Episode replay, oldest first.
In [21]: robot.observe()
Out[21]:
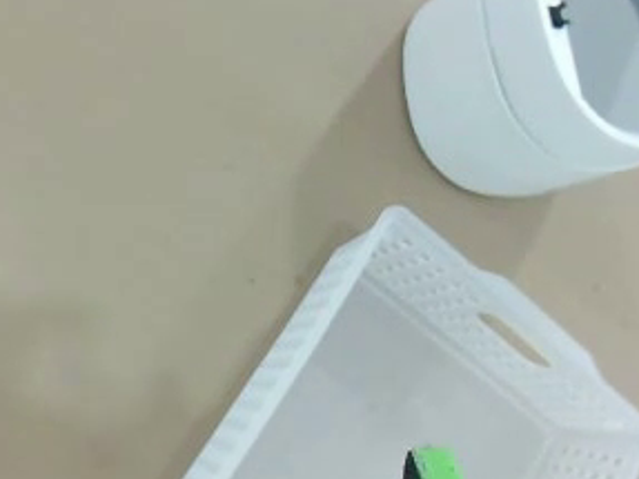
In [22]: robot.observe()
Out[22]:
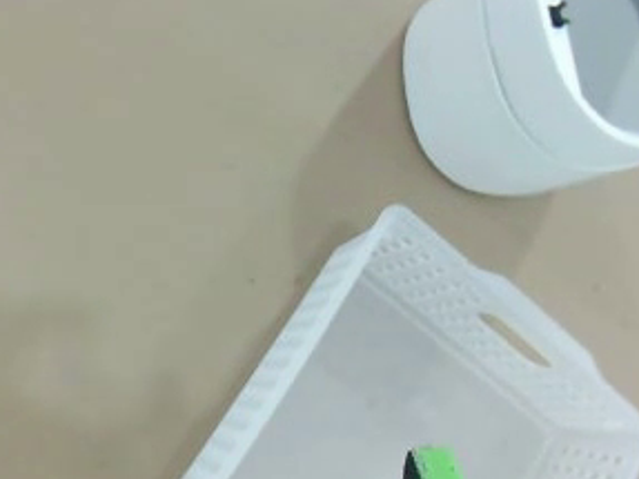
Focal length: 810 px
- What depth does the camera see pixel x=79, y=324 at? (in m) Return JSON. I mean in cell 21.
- {"estimate_m": 0.393}
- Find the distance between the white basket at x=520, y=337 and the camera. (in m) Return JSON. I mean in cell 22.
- {"estimate_m": 0.452}
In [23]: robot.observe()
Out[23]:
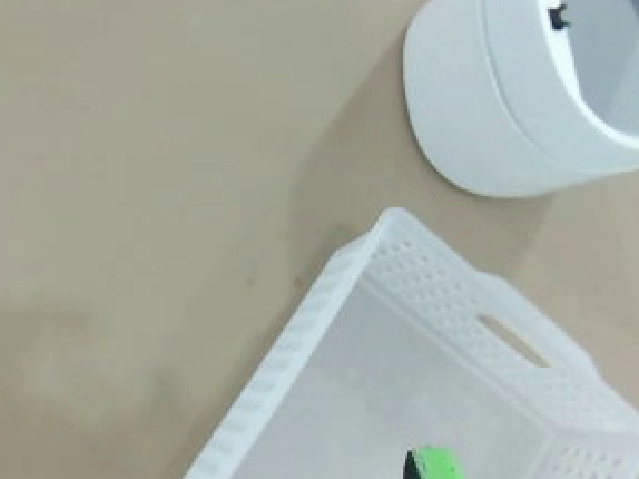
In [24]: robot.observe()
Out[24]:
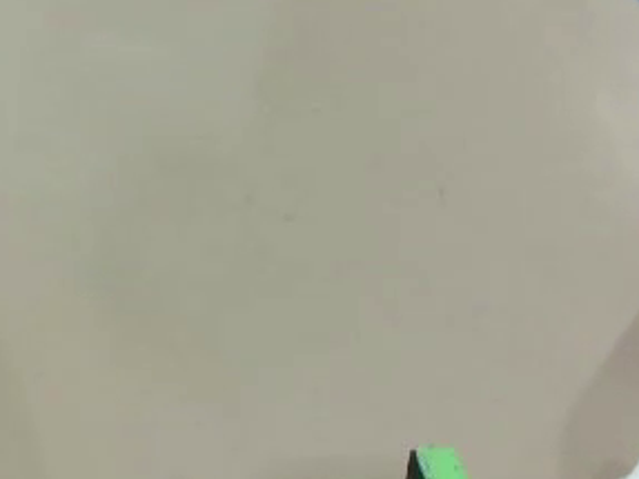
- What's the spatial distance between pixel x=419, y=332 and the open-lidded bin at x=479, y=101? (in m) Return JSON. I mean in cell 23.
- {"estimate_m": 0.137}
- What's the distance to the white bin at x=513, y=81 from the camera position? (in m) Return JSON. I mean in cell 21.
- {"estimate_m": 0.391}
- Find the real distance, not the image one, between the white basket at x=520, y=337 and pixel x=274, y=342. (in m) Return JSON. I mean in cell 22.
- {"estimate_m": 0.141}
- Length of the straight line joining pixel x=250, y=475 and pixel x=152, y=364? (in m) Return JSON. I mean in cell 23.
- {"estimate_m": 0.080}
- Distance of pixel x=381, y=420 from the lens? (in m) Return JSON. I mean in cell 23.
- {"estimate_m": 0.451}
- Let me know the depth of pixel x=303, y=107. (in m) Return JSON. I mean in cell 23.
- {"estimate_m": 0.457}
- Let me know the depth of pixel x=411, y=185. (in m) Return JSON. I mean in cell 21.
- {"estimate_m": 0.477}
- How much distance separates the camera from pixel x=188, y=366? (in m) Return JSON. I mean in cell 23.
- {"estimate_m": 0.413}
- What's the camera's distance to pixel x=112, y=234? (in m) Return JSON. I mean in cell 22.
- {"estimate_m": 0.405}
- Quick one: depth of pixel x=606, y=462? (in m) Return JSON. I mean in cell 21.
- {"estimate_m": 0.444}
